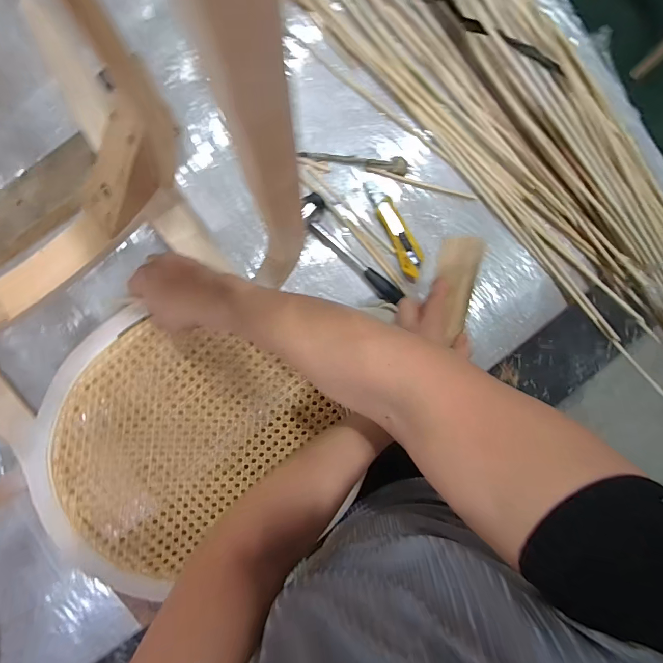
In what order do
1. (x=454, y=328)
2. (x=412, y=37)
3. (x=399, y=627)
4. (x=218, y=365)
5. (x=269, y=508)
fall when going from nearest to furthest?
1. (x=399, y=627)
2. (x=269, y=508)
3. (x=454, y=328)
4. (x=218, y=365)
5. (x=412, y=37)

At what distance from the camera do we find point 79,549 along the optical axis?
50.5cm

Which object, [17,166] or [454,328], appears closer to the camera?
[454,328]

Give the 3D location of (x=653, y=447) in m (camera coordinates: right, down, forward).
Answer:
(1.084, 0.390, 1.260)

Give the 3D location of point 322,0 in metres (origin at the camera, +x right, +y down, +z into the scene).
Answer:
(-0.015, -0.521, 0.589)

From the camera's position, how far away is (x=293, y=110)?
0.604 meters

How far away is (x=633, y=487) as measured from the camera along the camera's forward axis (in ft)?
0.659

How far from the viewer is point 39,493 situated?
1.611ft

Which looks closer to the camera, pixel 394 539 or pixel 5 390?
pixel 394 539

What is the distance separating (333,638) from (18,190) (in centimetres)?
76.9

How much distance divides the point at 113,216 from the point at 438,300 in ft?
1.356

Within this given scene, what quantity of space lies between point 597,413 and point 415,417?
4.757 ft

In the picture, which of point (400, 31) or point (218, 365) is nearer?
point (218, 365)

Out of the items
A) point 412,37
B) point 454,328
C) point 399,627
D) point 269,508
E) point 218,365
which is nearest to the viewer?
point 399,627

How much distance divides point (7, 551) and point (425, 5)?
1123 millimetres

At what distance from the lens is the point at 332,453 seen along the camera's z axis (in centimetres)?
37.1

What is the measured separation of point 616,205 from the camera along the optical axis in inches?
21.79

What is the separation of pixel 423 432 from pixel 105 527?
481 mm

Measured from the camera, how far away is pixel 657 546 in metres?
0.190

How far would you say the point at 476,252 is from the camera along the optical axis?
457 millimetres

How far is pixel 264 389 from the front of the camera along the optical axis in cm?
52.3

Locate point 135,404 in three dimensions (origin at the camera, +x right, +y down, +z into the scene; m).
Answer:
(-0.268, 0.099, 0.512)

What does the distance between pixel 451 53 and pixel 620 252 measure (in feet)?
1.330
